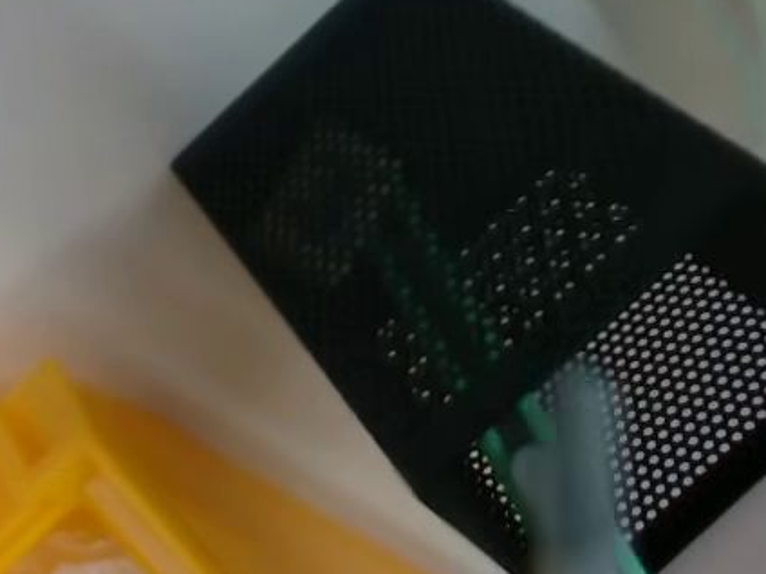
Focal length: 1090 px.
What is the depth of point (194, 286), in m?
0.256
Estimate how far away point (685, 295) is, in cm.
23.0
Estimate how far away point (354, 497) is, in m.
0.327
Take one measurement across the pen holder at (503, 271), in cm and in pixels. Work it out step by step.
Actual size ≈ 12.9 cm
Edges: (314, 25), (741, 494)
Size in pixels = √((741 − 314)² + (494 − 25)²) = 634 px
